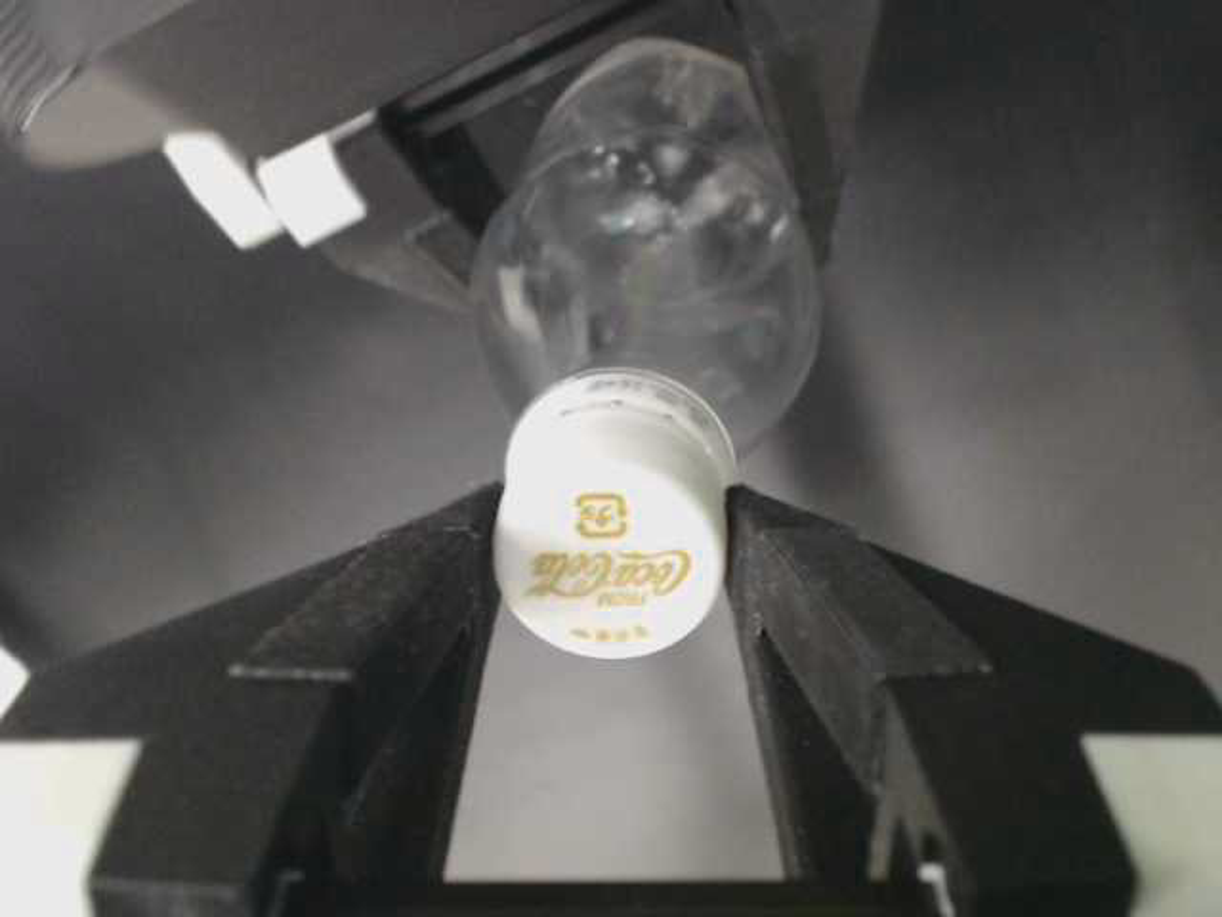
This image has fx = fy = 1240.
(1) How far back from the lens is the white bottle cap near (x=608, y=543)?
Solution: ~5.8in
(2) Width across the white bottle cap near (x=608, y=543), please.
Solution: ~1.0in
